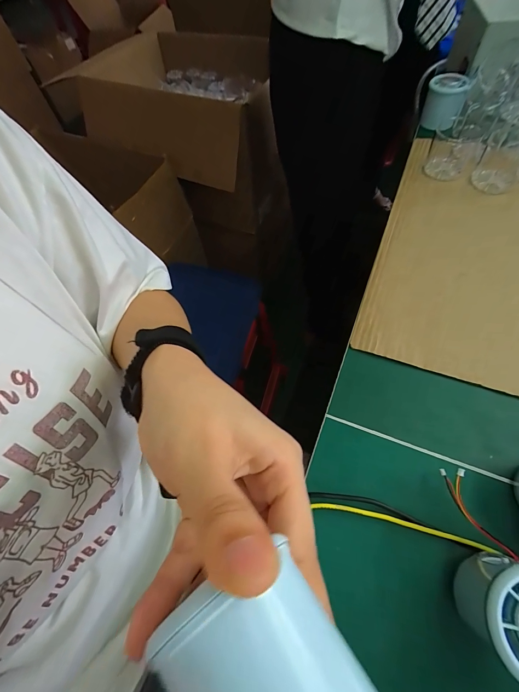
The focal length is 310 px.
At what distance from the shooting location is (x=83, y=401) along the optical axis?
22.4 cm

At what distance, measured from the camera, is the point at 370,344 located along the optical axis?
316mm

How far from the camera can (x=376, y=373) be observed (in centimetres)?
29.8

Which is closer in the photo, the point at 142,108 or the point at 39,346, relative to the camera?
the point at 39,346

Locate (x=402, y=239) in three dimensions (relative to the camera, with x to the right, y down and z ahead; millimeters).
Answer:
(182, -136, 390)

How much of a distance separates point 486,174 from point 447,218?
0.440 ft

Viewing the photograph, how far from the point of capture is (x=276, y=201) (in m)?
0.864

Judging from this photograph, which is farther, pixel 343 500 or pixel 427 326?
pixel 427 326

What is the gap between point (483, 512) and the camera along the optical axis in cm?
24.4

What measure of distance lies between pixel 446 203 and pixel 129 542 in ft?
1.820

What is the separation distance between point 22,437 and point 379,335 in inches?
12.13

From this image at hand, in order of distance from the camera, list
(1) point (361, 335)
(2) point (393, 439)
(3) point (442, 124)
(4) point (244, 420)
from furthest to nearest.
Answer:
(3) point (442, 124) > (1) point (361, 335) > (2) point (393, 439) > (4) point (244, 420)

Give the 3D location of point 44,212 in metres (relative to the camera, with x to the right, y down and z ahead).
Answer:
(-0.143, -0.089, 0.205)

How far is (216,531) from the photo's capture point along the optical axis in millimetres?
96

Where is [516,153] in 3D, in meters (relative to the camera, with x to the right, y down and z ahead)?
(0.389, -0.291, 0.464)

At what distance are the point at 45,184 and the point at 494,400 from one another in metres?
0.394

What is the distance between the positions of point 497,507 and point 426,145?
1.738 feet

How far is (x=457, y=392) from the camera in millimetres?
284

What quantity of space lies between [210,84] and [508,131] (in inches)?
33.00

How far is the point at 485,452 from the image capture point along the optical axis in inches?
10.18

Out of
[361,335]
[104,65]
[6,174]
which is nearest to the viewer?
[6,174]

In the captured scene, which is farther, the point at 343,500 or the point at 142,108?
the point at 142,108

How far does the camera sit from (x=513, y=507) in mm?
240
